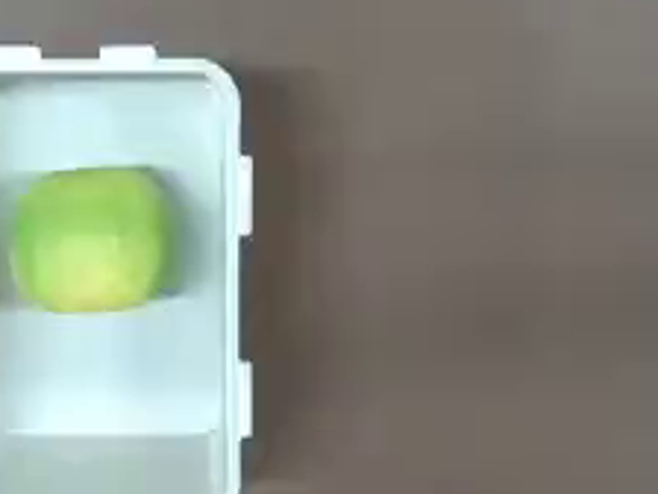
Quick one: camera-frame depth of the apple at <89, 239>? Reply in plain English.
Seen from the camera, the apple at <89, 239> lies at a depth of 52.1 centimeters.
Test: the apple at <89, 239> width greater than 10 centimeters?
nope
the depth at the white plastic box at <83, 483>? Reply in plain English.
From where the picture was taken, the white plastic box at <83, 483> is about 57.7 centimeters away.
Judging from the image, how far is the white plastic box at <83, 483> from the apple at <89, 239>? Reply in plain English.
Measured point to point, the white plastic box at <83, 483> and the apple at <89, 239> are 13.6 centimeters apart.
